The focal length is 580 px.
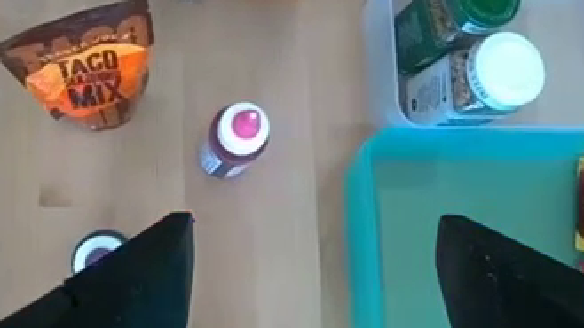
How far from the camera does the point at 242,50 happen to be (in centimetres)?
41.8

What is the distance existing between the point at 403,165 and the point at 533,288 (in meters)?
0.36

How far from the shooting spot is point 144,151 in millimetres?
391

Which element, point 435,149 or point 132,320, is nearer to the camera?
point 132,320

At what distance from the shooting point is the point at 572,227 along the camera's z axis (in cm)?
45.7

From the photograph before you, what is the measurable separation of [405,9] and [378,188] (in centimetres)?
12.9

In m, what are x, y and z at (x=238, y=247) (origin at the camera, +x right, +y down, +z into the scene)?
(-0.037, 0.057, 0.397)

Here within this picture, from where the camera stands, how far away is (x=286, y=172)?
0.41 m

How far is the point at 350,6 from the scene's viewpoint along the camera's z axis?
443mm

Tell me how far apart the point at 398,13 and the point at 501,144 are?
0.12m

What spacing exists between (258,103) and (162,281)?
0.34m

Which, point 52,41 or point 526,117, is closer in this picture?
point 52,41

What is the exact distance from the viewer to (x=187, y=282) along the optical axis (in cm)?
9.7

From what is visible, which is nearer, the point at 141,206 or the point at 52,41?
the point at 52,41

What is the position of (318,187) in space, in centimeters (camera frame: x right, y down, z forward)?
(1.8, 1.6, 41.6)

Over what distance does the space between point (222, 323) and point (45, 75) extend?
19.5cm

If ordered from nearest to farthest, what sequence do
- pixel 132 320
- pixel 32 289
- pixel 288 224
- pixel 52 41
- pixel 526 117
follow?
pixel 132 320 < pixel 52 41 < pixel 32 289 < pixel 288 224 < pixel 526 117

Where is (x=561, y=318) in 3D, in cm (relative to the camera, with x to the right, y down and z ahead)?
(3.2, 1.8, 7.1)

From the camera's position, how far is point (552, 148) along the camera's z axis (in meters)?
0.43

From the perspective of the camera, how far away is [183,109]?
402mm

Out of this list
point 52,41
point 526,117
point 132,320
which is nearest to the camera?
point 132,320

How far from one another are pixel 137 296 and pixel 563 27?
49.3cm

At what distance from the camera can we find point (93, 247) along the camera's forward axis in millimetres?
285
